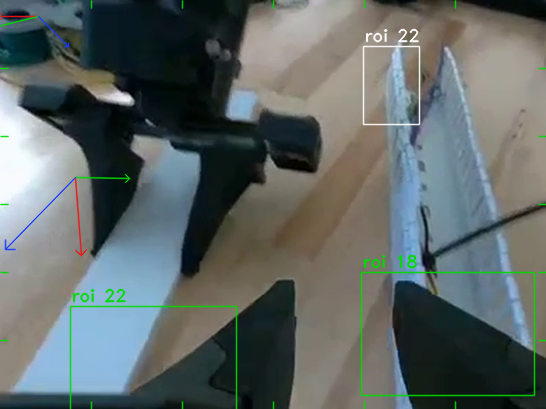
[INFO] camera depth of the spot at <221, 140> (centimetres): 27
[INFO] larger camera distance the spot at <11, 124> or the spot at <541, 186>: spot at <11, 124>
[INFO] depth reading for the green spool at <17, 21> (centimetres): 47
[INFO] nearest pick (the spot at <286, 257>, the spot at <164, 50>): spot at <164, 50>
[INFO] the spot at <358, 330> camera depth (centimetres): 26
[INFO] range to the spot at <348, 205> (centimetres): 33
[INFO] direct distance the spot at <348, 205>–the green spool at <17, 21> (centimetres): 38
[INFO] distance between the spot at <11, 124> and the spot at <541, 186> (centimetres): 45
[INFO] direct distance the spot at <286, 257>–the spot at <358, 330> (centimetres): 7
